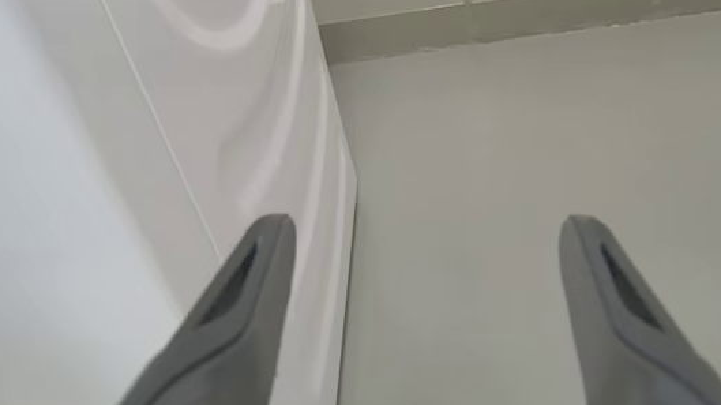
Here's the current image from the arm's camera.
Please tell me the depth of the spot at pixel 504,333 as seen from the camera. 0.626m
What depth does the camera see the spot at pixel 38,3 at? 0.236m
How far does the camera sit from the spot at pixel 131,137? 0.292m
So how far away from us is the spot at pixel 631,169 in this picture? 0.742m
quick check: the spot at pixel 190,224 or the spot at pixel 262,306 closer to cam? the spot at pixel 262,306
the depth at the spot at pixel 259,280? 0.092m
